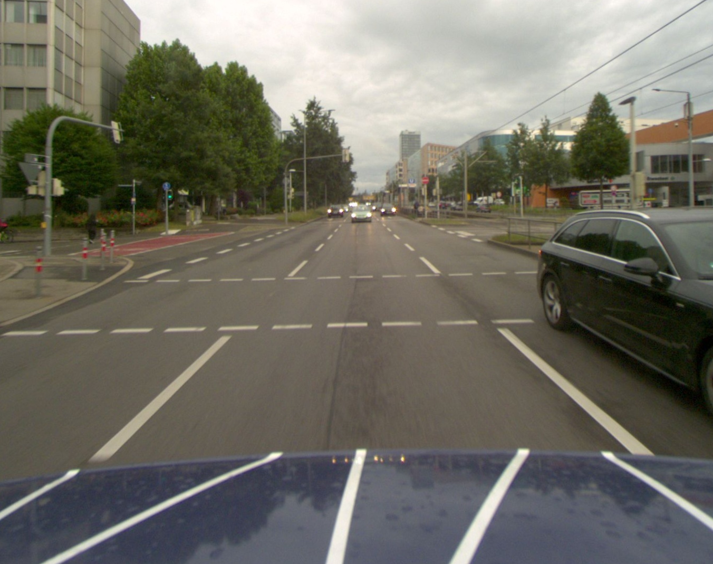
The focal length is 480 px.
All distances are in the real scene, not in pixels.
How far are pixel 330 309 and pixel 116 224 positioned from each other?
1290 inches

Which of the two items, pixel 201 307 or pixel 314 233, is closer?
pixel 201 307

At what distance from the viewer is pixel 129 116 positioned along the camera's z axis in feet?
127

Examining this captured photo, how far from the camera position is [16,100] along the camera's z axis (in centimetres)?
3468

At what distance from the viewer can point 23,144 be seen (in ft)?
98.2

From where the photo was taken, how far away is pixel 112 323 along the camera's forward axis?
7535 millimetres

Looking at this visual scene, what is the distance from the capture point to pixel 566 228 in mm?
5935

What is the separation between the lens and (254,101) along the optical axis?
4639 centimetres

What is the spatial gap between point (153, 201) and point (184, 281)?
34473 mm

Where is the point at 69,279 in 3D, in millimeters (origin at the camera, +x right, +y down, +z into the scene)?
(-6561, -108, 11177)

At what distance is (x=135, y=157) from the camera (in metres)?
41.2

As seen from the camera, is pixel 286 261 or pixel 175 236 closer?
pixel 286 261

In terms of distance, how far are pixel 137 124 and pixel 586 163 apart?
4675 centimetres

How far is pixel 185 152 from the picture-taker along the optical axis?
3596 centimetres

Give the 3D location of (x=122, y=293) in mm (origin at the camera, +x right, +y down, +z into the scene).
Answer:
(-4710, 189, 9871)

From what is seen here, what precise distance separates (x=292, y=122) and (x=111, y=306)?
51054mm

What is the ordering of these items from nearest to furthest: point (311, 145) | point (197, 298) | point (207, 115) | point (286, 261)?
point (197, 298), point (286, 261), point (207, 115), point (311, 145)

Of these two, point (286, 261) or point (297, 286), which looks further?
point (286, 261)

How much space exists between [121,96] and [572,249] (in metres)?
43.3

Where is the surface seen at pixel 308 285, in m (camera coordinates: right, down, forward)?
(-1.03, 0.02, 10.31)

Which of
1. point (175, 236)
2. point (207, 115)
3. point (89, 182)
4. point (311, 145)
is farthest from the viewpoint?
point (311, 145)

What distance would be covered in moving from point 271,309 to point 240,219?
121 feet

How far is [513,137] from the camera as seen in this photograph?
75775 mm
